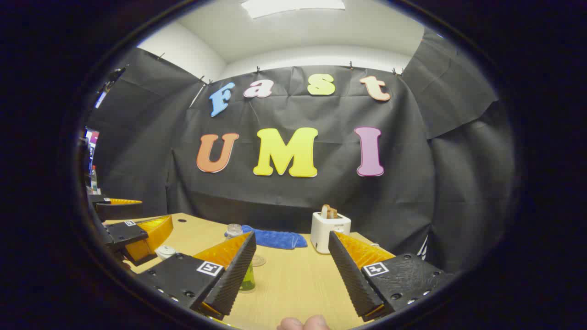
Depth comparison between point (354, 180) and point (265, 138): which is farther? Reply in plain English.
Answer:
Point (265, 138), by depth.
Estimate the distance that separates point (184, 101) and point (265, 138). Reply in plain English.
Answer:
They're about 102.6 cm apart.
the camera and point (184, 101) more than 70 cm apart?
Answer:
Yep
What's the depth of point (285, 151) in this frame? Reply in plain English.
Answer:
About 80.0 cm.
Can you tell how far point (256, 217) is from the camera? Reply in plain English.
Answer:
Around 73.7 cm.
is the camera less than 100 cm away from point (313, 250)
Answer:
Yep
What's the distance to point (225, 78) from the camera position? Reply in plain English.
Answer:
About 118.1 cm.
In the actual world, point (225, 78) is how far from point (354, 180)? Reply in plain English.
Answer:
Around 168.2 cm.
